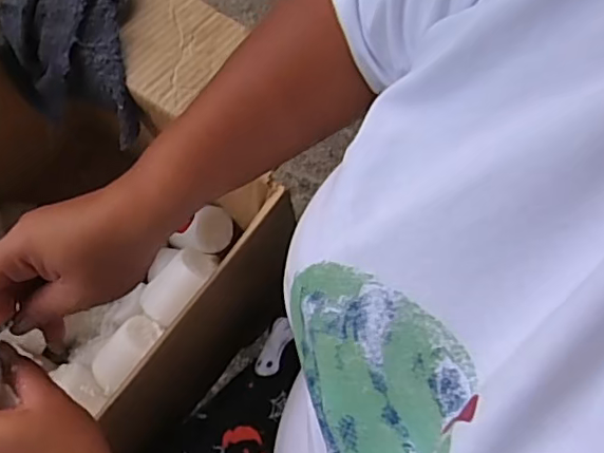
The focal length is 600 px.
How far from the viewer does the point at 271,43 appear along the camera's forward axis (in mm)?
359

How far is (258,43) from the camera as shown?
1.192 feet

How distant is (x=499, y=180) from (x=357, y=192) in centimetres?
6.3

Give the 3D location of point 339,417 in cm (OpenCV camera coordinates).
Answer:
(1.5, 8.1, 25.9)

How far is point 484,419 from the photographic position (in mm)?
206

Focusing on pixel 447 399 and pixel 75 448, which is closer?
pixel 447 399

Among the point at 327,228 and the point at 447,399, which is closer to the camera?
the point at 447,399

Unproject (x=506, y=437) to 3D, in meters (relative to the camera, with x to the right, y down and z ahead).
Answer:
(0.063, 0.066, 0.200)

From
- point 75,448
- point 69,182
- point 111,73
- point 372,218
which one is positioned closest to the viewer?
point 372,218

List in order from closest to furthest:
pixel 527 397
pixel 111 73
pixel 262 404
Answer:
1. pixel 527 397
2. pixel 262 404
3. pixel 111 73

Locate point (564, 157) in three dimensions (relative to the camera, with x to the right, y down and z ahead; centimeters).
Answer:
(8.5, -2.3, 21.1)

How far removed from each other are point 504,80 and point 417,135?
3.8cm

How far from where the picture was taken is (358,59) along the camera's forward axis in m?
0.36

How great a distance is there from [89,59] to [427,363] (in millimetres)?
387

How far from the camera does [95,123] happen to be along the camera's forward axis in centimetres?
65.3

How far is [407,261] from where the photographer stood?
9.60 inches

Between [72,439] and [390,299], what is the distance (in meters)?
0.19

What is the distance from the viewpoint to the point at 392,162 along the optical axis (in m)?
0.26

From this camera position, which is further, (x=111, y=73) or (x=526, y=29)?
(x=111, y=73)

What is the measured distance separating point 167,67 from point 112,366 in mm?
272

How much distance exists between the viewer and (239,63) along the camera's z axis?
361mm

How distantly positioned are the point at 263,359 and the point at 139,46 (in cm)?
28.7

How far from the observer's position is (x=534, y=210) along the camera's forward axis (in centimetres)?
21.6
